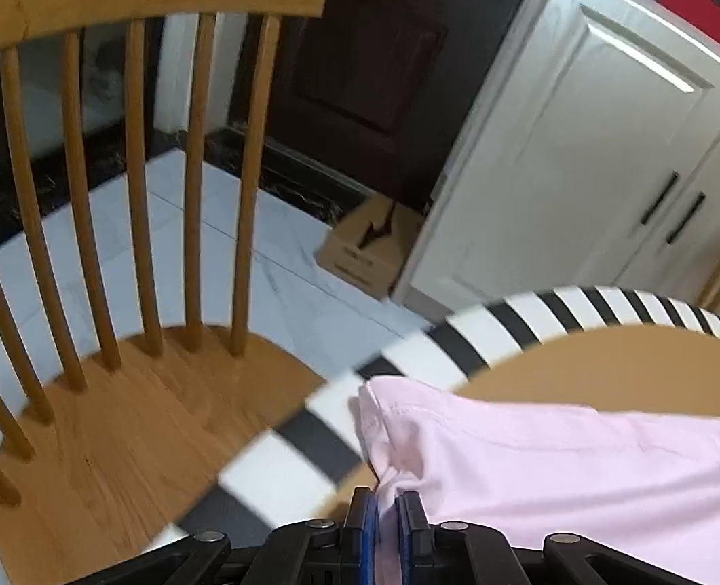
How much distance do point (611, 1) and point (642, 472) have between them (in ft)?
3.02

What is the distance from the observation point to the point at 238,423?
0.53 m

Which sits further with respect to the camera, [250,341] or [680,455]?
[250,341]

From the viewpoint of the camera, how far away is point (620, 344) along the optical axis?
0.29 m

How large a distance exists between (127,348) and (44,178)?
4.326 feet

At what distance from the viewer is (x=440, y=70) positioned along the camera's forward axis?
4.845 feet

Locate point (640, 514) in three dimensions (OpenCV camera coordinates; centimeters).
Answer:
(12.2, 9.2, 18.1)

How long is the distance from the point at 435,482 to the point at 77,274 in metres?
1.32

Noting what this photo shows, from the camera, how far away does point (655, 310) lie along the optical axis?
33.6cm

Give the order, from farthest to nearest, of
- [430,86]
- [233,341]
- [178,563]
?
[430,86]
[233,341]
[178,563]

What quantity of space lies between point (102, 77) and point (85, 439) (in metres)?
1.64

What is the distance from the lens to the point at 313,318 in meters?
1.30

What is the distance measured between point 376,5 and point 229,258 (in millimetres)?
936

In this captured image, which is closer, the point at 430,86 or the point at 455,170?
the point at 455,170

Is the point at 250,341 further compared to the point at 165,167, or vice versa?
the point at 165,167

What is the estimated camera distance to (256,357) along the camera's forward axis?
1.995 feet

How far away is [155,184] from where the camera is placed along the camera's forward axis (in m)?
1.58

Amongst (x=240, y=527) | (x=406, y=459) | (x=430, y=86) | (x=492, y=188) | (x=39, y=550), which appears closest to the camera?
(x=240, y=527)

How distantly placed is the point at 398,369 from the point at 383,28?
1567 mm

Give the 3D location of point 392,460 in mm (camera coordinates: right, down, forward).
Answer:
(11, 60, 175)

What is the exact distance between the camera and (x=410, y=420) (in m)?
0.18

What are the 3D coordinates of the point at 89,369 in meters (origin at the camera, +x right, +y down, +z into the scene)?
(-0.312, 0.077, 0.521)

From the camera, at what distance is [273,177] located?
176.9 cm
